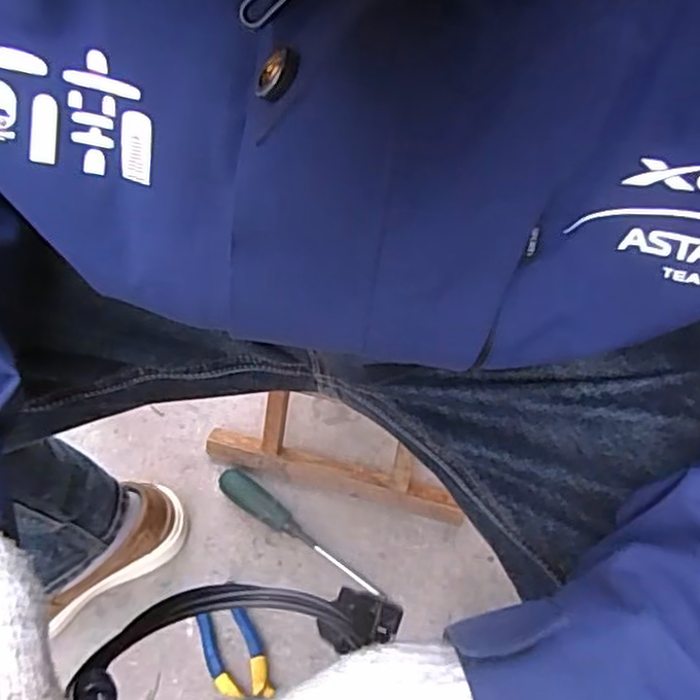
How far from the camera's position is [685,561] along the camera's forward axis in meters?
0.22

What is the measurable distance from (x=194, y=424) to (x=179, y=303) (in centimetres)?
61.5

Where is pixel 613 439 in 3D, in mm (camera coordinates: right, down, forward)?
(136, 46, 361)

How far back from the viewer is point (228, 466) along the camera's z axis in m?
0.83

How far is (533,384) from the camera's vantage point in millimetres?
387

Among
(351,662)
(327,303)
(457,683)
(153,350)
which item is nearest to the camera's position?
(457,683)

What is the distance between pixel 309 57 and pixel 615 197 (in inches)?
4.39

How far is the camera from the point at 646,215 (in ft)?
0.78

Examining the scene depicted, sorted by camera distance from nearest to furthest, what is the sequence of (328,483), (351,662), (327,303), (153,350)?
(351,662) < (327,303) < (153,350) < (328,483)

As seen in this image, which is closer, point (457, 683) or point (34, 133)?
point (457, 683)

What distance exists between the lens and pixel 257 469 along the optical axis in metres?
0.81

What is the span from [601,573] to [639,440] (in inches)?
5.14

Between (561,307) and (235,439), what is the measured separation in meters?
0.61

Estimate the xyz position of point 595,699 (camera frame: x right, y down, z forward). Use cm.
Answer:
(7.0, 9.9, 19.9)

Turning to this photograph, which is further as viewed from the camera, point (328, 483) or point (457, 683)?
point (328, 483)

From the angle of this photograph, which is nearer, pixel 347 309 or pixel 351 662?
pixel 351 662

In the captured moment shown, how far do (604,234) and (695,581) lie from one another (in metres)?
0.12

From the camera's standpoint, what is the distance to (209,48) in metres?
0.22

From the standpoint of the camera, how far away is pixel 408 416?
1.407ft

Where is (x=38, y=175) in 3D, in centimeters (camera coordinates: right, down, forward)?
(-10.7, -6.0, 23.9)

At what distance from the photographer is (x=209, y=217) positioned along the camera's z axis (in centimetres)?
24.3

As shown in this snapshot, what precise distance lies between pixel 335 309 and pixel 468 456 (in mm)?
174

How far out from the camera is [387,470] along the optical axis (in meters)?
0.83
